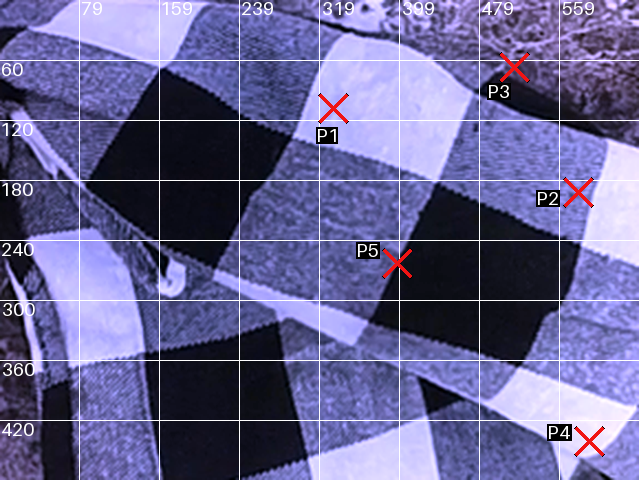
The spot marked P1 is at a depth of eighteen centimetres.
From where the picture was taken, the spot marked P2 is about nineteen centimetres away.
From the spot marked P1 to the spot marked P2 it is seven centimetres.
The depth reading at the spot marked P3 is twenty-seven centimetres.
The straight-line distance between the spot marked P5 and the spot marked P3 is twelve centimetres.
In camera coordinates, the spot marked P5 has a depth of nineteen centimetres.
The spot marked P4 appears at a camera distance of twenty centimetres.
